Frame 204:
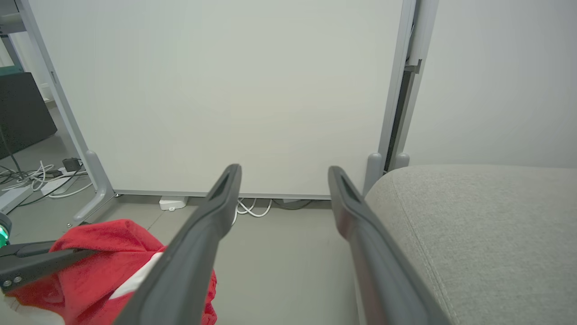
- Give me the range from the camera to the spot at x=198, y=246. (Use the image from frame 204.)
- around 7 cm
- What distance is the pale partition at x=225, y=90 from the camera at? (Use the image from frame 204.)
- around 62 cm
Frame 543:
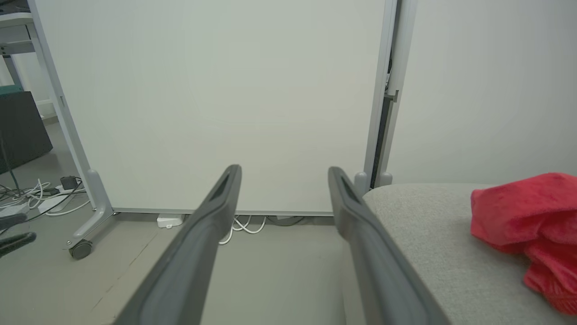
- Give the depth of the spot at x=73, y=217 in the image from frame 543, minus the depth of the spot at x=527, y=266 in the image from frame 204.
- 73 cm
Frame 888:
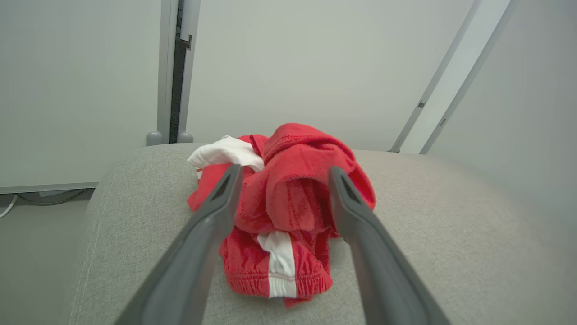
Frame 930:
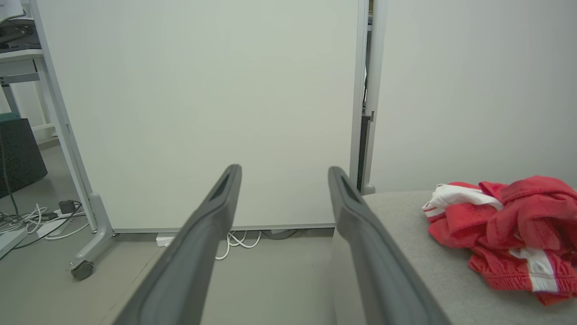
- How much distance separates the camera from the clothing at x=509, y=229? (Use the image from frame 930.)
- around 23 cm
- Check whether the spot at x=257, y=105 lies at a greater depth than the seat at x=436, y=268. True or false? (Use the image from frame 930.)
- true
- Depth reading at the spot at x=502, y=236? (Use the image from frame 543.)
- around 23 cm
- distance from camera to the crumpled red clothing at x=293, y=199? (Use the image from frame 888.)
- around 13 cm
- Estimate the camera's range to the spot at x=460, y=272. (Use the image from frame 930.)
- around 28 cm
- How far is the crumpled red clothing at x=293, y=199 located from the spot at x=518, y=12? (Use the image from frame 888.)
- around 107 cm
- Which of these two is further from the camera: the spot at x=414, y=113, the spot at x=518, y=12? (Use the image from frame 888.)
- the spot at x=414, y=113
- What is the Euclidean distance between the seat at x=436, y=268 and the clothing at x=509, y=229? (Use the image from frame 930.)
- around 11 cm
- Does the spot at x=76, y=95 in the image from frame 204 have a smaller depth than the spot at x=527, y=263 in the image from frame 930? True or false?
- false
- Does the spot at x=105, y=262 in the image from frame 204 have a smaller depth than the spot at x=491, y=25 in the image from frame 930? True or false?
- true
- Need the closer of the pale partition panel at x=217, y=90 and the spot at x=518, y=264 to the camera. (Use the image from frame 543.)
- the spot at x=518, y=264
